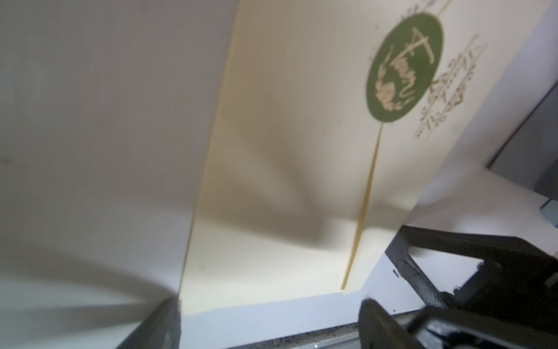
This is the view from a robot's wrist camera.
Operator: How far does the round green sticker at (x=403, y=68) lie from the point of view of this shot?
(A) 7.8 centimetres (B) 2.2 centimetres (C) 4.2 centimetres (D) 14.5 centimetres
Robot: (A)
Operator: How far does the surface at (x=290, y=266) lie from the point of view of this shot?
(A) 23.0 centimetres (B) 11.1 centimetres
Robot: (B)
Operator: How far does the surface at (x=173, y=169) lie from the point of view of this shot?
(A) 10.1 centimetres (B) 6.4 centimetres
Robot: (B)
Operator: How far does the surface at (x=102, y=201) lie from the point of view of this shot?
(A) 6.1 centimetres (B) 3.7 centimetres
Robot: (A)
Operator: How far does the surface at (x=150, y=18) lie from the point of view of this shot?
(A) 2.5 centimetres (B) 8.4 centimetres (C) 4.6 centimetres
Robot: (C)
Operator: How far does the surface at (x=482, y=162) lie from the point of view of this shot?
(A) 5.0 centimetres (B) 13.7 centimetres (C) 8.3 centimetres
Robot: (B)
